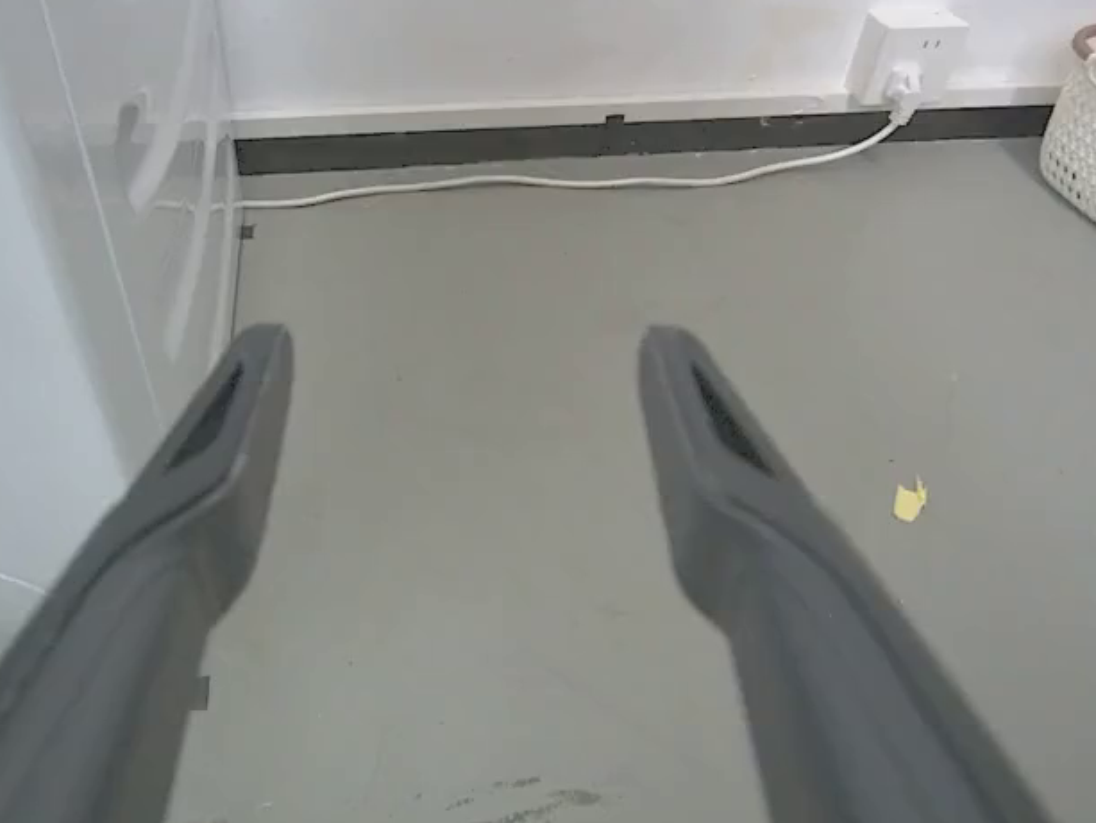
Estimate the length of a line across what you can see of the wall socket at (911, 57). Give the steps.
Physical size ≈ 10.8 cm
Edges: (853, 57), (959, 57)
Size in the image = 959 - 853 = 106 px
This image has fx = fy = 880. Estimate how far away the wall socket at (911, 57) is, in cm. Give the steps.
Depth = focal length · physical size / size in the image = 880 · 10.8 / 106 = 89.7 cm
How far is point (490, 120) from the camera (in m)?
0.91
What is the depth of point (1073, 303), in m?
0.80
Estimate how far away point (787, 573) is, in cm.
7.6
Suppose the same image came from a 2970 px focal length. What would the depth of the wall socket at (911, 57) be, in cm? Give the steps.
Depth = focal length · physical size / size in the image = 2970 · 10.8 / 106 = 302.6 cm
